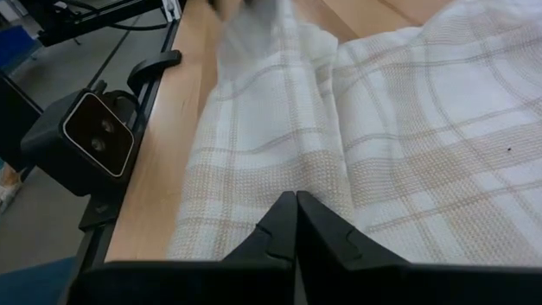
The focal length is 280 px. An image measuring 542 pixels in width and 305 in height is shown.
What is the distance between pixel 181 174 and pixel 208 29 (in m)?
0.238

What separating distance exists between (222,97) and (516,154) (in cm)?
15.2

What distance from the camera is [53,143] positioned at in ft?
0.470

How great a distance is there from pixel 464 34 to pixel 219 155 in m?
0.163

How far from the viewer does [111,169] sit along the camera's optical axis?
16.6 centimetres

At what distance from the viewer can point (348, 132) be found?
14.3 centimetres

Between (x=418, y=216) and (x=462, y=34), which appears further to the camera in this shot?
(x=462, y=34)

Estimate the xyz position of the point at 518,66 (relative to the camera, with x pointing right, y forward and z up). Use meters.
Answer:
(0.132, 0.150, 0.046)

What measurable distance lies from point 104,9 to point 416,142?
0.591 meters

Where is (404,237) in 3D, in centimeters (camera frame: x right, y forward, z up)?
(5.0, 10.6, -3.2)

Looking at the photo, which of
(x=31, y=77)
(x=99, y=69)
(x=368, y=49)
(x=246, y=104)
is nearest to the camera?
(x=246, y=104)

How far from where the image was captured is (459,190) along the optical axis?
112mm

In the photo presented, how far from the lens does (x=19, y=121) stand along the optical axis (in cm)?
171.3

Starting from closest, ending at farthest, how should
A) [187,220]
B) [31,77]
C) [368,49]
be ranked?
1. [187,220]
2. [368,49]
3. [31,77]

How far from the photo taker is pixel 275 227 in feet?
0.244

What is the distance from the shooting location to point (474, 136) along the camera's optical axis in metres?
0.128

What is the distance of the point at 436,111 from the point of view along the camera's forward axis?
0.144 m

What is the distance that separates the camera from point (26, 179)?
1680 mm

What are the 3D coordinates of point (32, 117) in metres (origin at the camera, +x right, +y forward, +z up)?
(-1.500, 1.751, 0.217)

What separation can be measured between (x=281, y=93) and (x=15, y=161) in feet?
7.428

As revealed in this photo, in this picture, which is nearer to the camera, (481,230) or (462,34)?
(481,230)

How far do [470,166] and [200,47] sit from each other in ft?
0.918
